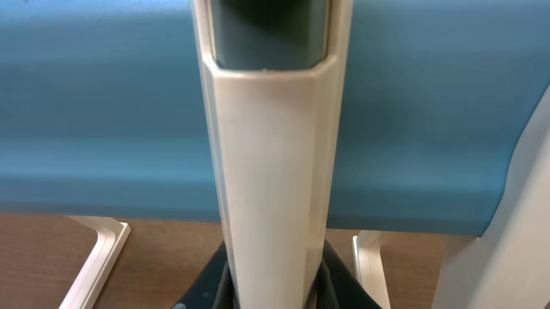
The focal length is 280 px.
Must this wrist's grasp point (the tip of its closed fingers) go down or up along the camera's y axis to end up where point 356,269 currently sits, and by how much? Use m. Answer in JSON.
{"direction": "down", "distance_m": 0.082}

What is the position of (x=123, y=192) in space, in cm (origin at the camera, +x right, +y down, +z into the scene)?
(-5.1, 1.2, 9.6)

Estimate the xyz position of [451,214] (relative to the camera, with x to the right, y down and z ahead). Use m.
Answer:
(0.053, 0.017, 0.083)

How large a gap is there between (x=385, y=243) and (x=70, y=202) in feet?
0.988

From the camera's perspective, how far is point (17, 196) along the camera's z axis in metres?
0.103

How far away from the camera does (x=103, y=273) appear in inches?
11.81

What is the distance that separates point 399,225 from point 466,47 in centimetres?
5.3

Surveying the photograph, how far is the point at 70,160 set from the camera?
0.094 meters

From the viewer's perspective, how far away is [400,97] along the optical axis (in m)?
0.073

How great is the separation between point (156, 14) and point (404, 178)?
0.080m

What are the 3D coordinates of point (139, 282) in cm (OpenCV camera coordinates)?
(-14.4, 13.6, 30.2)

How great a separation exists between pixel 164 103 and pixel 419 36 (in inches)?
2.74

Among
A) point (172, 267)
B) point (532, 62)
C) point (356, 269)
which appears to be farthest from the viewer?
point (172, 267)

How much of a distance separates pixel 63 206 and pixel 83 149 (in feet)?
0.090

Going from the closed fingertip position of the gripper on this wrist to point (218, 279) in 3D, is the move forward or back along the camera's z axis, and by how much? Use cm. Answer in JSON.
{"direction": "back", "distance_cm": 2.3}

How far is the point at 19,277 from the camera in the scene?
315 millimetres

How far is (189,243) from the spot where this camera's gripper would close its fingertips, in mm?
264

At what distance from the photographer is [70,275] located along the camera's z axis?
0.312 m

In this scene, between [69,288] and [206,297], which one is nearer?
[206,297]

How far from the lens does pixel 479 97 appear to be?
0.228 feet

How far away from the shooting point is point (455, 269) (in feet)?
0.326

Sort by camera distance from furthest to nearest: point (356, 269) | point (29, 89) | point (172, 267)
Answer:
point (172, 267) → point (356, 269) → point (29, 89)

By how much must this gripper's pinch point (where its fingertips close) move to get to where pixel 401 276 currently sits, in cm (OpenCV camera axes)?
(13.1, 8.9, 19.0)

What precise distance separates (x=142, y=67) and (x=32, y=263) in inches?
14.94

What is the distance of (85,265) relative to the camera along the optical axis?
30.3cm

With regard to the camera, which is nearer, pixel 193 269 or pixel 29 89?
pixel 29 89

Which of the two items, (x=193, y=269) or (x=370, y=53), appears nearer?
(x=370, y=53)
